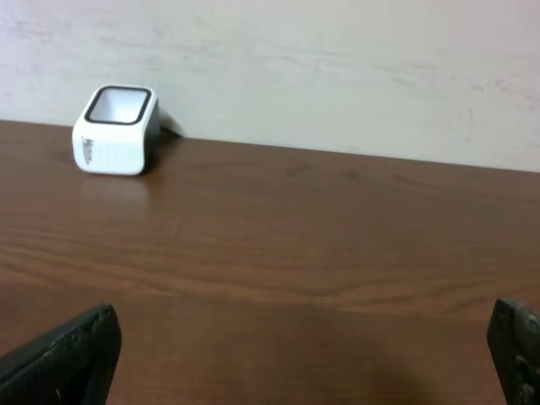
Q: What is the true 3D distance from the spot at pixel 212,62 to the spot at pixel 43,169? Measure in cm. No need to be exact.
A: 27
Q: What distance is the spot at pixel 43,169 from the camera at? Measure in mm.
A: 498
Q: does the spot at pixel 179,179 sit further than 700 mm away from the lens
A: no
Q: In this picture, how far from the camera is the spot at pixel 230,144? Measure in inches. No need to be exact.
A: 24
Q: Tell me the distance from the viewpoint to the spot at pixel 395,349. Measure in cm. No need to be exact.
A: 28
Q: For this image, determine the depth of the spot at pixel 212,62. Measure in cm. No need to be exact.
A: 56
